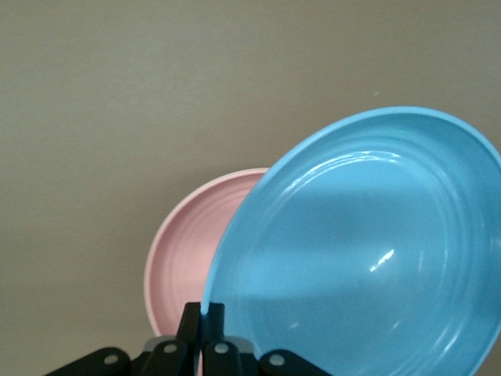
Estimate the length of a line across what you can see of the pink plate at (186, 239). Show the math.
True size ≈ 13.1 cm
Edge pixels: (150, 323), (224, 176)
Size in the image = √((224 - 150)² + (323 - 176)²) = 165 px
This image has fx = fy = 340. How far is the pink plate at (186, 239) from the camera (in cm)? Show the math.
Depth = focal length · true size / size in the image = 340 · 13.1 / 165 = 27.0 cm
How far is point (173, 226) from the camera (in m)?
0.270
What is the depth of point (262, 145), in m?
0.279
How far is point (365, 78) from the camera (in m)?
0.266
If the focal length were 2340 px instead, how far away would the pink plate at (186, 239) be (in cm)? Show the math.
Depth = focal length · true size / size in the image = 2340 · 13.1 / 165 = 185.8 cm
